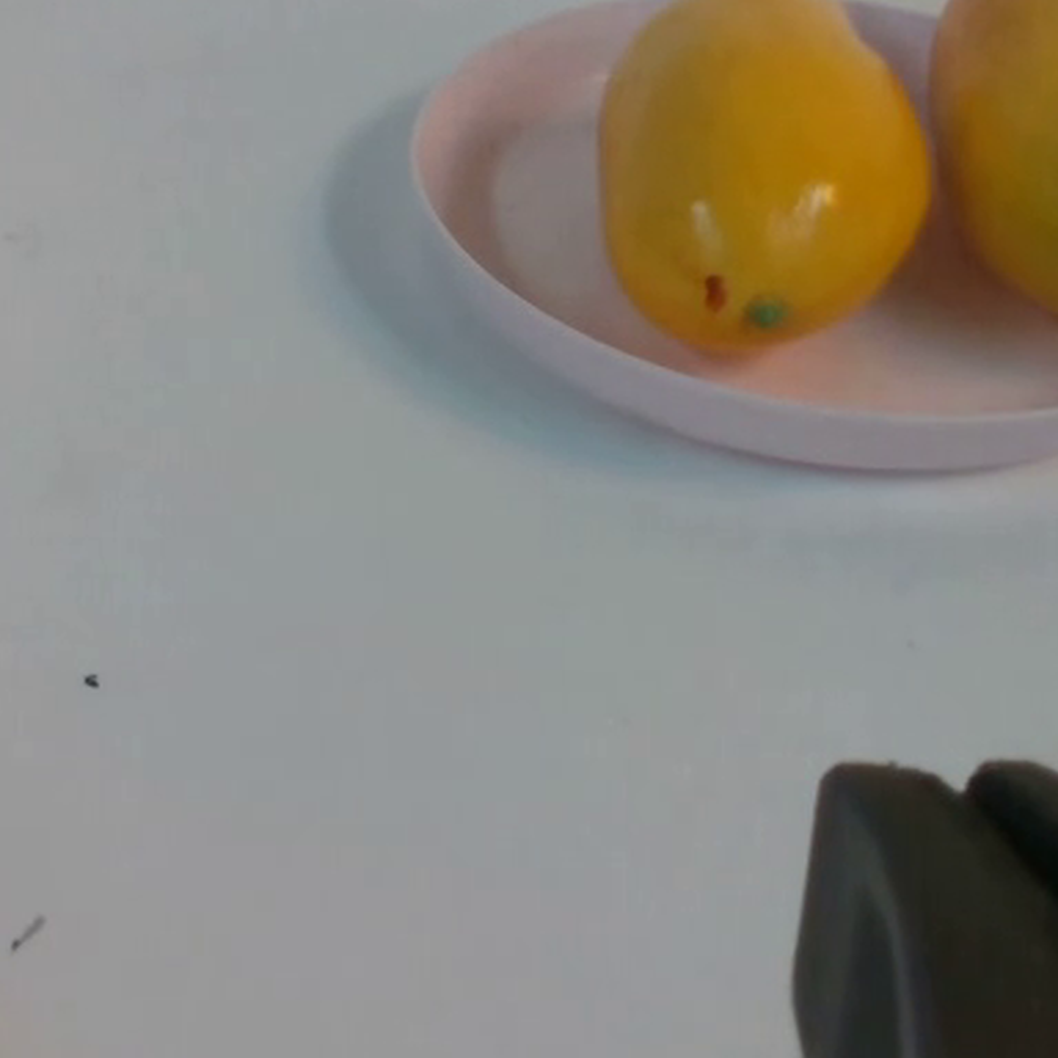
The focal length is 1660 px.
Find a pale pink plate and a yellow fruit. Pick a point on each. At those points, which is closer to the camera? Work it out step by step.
Pale pink plate: pixel (954, 376), depth ~ 34.8 cm
Yellow fruit: pixel (764, 144), depth ~ 31.5 cm
Depths: 31.5 < 34.8
Closer: yellow fruit
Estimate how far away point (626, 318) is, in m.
0.362
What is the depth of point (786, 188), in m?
0.311
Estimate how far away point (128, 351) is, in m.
0.354
